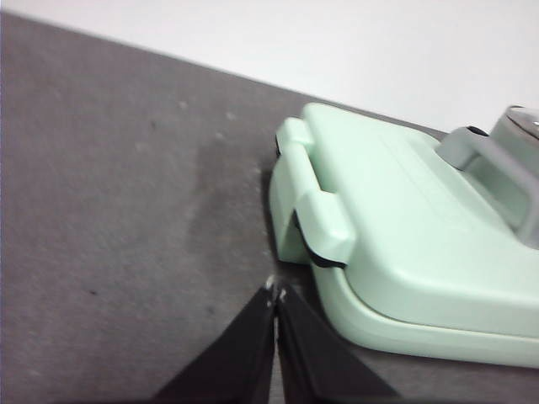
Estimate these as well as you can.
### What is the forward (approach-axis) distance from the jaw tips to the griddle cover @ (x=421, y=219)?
Around 5.3 in

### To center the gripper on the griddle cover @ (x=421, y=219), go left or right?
Right

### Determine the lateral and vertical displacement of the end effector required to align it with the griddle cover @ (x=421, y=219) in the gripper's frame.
Right: 3.9 in / down: 1.2 in

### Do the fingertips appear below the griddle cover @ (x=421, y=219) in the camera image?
Yes

